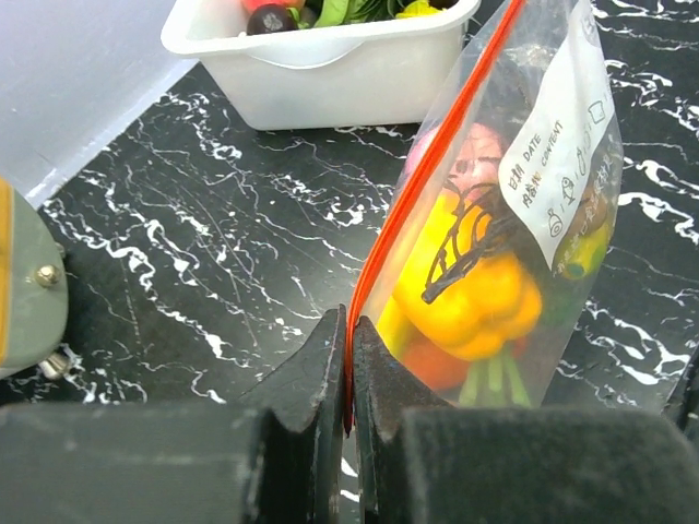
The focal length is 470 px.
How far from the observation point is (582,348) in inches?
14.96

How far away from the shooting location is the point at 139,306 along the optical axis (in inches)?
19.86

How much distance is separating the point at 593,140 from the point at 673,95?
1.161 ft

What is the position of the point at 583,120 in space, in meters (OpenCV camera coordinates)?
(0.110, -0.066, 0.219)

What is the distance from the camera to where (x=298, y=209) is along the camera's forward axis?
51.8 centimetres

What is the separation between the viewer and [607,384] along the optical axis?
14.27 inches

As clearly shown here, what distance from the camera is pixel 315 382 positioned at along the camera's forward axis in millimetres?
91

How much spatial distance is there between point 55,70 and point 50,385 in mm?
388

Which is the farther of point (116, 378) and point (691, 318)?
point (116, 378)

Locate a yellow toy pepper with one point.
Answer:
(468, 300)

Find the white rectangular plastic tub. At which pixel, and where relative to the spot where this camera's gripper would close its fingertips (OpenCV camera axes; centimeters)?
(339,76), offset (-1.0, -20.4, 32.0)

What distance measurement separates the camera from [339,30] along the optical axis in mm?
420

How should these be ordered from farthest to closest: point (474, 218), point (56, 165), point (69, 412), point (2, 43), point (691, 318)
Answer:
1. point (56, 165)
2. point (2, 43)
3. point (691, 318)
4. point (474, 218)
5. point (69, 412)

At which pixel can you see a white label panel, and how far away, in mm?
(556, 142), 209 mm

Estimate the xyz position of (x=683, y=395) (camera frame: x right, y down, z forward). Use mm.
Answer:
(252, 101, 349)

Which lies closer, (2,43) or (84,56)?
(2,43)

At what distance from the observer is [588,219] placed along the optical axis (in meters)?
0.227

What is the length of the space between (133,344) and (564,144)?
44.0 cm

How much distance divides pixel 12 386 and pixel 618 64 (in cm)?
73.8

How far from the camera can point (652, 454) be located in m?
0.031
